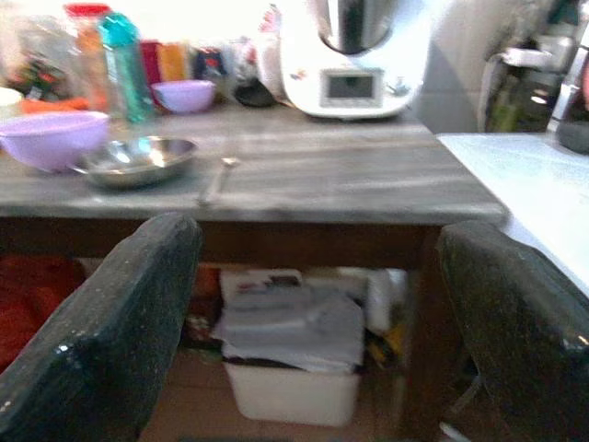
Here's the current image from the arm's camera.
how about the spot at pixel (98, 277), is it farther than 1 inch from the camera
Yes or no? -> yes
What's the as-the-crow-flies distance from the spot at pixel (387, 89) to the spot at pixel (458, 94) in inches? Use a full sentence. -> In the real scene, the spot at pixel (387, 89) and the spot at pixel (458, 94) are separated by 15.0 inches, point to point.
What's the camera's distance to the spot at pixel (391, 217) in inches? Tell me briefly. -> The depth of the spot at pixel (391, 217) is 14.5 inches.
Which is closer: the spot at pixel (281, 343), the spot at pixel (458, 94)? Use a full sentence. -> The spot at pixel (281, 343) and the spot at pixel (458, 94) differ in depth, and the closer of them is the spot at pixel (281, 343).
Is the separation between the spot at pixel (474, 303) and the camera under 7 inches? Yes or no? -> yes
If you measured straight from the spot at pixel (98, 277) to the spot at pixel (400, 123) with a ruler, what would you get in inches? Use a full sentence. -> As the crow flies, the spot at pixel (98, 277) to the spot at pixel (400, 123) is 27.4 inches.
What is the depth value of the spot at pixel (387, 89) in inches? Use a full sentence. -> The photo places the spot at pixel (387, 89) at a depth of 27.3 inches.
